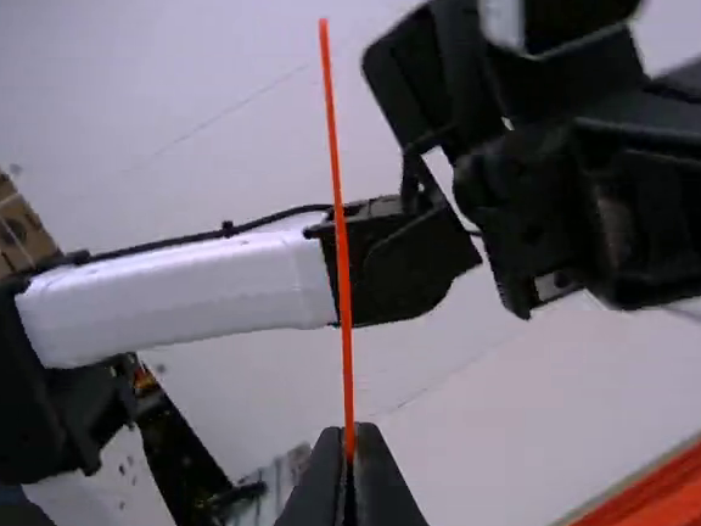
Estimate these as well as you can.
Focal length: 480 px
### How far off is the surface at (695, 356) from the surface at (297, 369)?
0.601 meters

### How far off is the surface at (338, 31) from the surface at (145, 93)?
0.321 meters

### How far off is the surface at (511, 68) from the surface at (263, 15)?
0.701 meters

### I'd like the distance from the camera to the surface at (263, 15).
0.756 meters

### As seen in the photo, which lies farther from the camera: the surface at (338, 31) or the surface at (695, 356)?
the surface at (338, 31)

